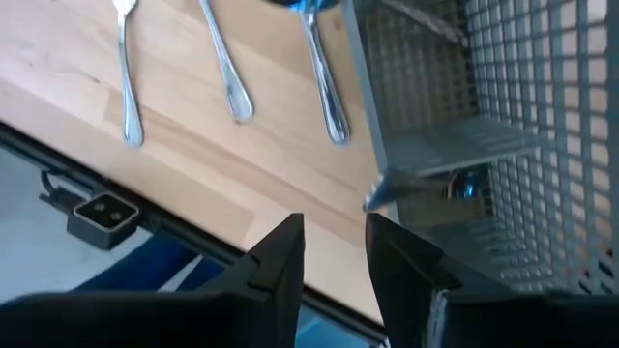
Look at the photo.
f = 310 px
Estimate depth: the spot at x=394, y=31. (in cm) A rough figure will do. 24 centimeters
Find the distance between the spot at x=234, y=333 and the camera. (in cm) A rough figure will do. 4 centimeters
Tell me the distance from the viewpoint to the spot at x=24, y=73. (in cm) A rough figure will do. 31 centimeters
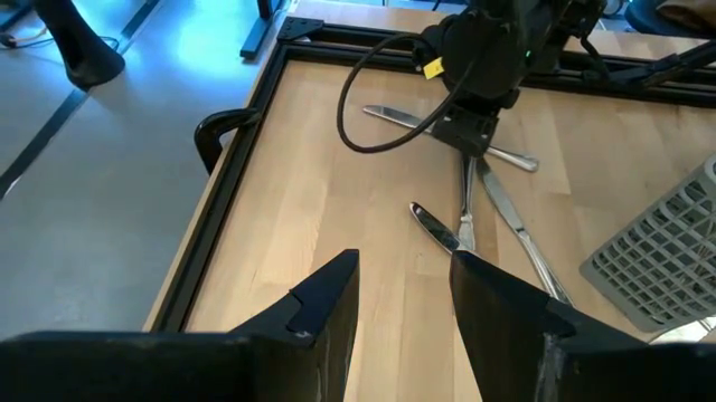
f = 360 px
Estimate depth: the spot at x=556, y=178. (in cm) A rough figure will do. 43 centimeters
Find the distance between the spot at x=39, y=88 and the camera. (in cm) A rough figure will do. 172 centimeters
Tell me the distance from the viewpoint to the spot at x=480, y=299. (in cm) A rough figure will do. 8 centimeters
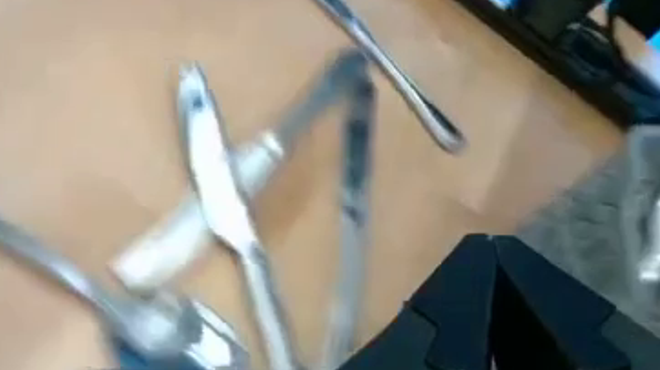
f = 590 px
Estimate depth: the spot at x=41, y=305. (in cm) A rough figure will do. 26 centimeters
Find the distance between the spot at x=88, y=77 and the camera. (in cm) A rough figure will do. 32 centimeters
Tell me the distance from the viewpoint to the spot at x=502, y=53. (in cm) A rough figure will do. 48 centimeters
